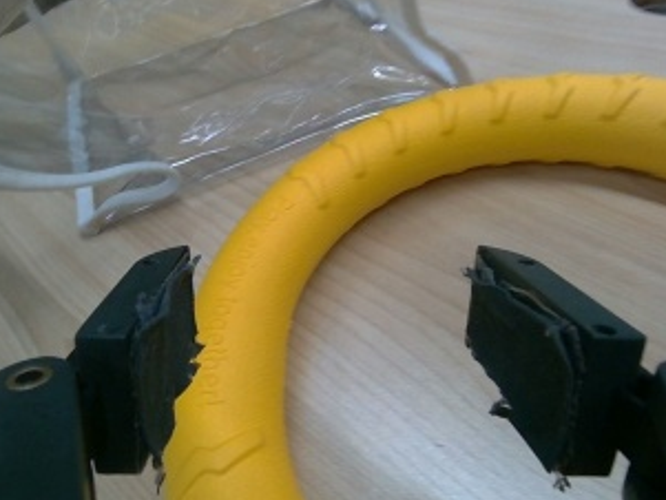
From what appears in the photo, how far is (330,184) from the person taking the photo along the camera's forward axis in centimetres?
21.4

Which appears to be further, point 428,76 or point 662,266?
point 428,76

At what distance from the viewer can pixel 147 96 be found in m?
0.356

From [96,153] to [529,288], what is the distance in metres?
0.311

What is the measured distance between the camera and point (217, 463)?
13.5 cm

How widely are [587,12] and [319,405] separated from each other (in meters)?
0.334

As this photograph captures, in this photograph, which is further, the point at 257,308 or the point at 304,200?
the point at 304,200

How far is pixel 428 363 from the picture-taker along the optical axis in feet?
0.630

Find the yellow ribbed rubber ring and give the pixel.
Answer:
(266,352)

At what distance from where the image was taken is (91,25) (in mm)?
460

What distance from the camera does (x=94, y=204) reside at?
27.7 centimetres

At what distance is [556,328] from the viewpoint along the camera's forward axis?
7.6 centimetres

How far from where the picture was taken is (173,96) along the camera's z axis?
1.151ft

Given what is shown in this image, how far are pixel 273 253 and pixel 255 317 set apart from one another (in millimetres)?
30

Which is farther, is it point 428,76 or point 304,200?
point 428,76

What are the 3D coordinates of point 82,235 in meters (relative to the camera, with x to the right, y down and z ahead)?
(-0.145, -0.008, 0.267)

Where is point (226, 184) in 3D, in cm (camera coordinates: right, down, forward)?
(-6.3, -3.8, 27.9)

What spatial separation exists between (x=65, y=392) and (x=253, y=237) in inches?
5.35
